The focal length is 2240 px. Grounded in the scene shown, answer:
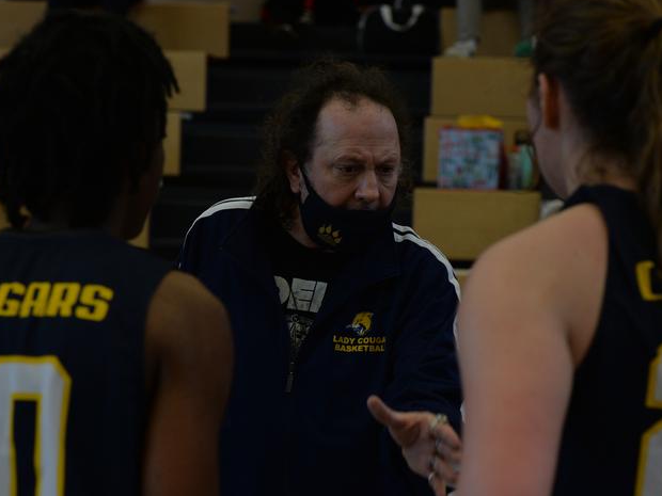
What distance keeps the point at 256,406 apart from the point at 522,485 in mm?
1931

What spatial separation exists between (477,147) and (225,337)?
8.99 metres

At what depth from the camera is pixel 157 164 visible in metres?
2.76

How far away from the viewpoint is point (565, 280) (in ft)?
7.72

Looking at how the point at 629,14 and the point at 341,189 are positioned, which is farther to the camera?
the point at 341,189

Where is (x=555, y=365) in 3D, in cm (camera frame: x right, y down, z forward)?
(23, 12, 228)

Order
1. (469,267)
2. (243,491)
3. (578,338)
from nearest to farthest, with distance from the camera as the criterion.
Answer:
(578,338) → (243,491) → (469,267)

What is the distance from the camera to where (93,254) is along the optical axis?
8.53 feet

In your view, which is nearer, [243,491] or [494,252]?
[494,252]

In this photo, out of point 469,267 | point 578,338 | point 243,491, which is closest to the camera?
point 578,338

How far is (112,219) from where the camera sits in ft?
8.83

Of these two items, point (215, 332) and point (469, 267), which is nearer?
point (215, 332)

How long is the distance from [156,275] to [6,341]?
0.19 metres

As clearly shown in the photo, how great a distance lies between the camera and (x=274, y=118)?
4.98m

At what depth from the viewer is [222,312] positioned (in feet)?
8.47

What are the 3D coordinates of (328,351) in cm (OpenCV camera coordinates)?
(0, 19, 417)

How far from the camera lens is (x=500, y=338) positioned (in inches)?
90.5

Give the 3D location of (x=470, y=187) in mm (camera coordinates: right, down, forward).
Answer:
(716, -313, 11540)

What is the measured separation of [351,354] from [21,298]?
1670mm

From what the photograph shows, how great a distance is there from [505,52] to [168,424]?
39.2 feet

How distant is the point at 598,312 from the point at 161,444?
51cm

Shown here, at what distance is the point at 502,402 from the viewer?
7.42 ft

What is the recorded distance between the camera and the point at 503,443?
7.35 feet
